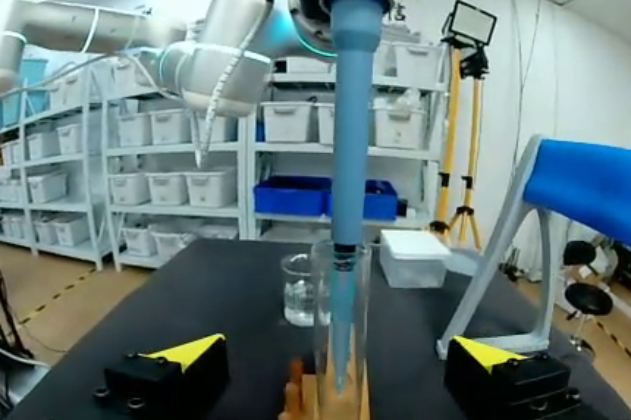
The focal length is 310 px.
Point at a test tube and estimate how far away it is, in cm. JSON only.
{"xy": [341, 269], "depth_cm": 10.2}
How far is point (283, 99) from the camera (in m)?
2.074
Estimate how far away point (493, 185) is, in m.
2.307
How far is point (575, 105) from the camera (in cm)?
207.2
